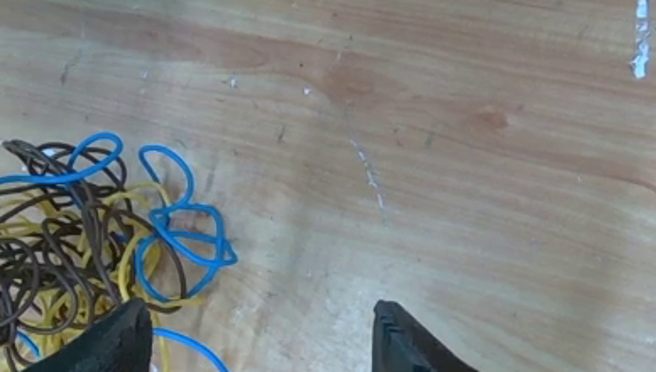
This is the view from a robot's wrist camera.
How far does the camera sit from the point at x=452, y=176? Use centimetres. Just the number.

23.0

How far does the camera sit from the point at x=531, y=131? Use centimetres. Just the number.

22.3

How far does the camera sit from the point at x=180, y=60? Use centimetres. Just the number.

27.2

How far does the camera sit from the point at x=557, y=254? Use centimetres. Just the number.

21.6

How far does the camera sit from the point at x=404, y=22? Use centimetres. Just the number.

24.1

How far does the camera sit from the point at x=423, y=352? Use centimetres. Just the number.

11.1

